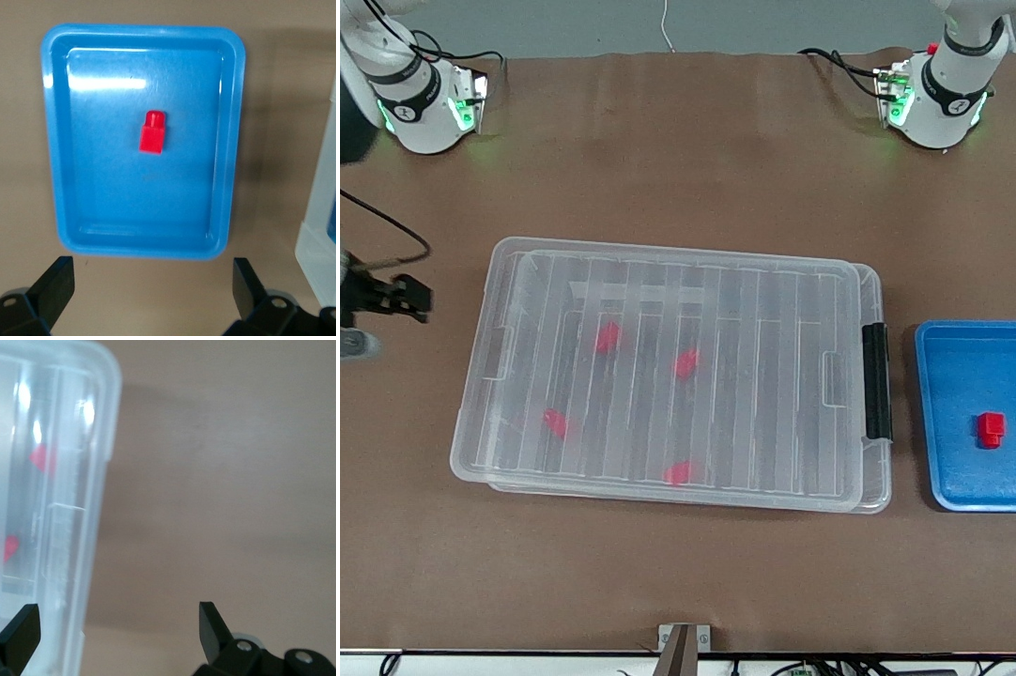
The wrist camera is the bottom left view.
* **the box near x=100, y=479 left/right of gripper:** left
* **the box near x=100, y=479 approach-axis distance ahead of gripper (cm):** 29
